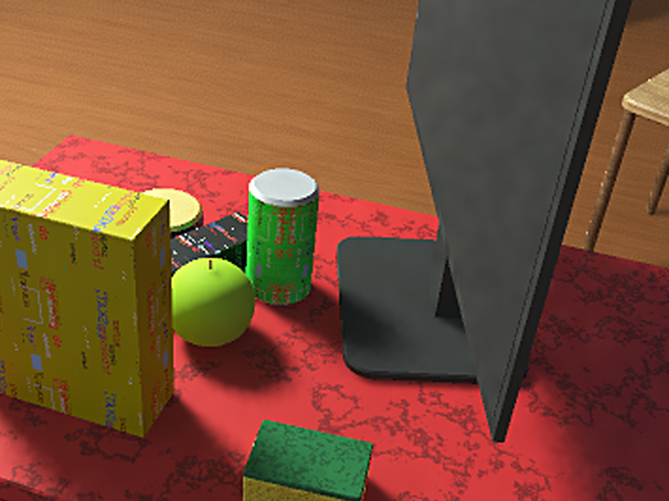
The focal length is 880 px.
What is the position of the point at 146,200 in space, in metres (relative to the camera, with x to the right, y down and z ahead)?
(-0.139, -0.037, 0.643)

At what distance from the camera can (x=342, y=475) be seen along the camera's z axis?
2.135 feet

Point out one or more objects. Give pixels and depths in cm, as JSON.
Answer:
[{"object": "sponge", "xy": [308, 473], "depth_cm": 64.9}, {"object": "box", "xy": [65, 290], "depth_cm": 64.6}, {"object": "monitor", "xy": [498, 91], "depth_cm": 62.8}]

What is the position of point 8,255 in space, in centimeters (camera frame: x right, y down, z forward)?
(-24.3, 0.3, 64.3)

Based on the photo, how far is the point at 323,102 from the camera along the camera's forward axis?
115.47 inches

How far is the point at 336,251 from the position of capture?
3.110 feet

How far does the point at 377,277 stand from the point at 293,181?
146 mm

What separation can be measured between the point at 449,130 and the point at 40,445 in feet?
1.43

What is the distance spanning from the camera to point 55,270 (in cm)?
63.7

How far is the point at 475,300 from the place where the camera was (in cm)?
66.0

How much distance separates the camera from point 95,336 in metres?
0.66

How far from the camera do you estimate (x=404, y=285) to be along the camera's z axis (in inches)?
35.40

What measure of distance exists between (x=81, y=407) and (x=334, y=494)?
226 mm

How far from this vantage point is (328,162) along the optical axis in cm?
260.0

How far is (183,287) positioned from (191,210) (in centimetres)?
18.2
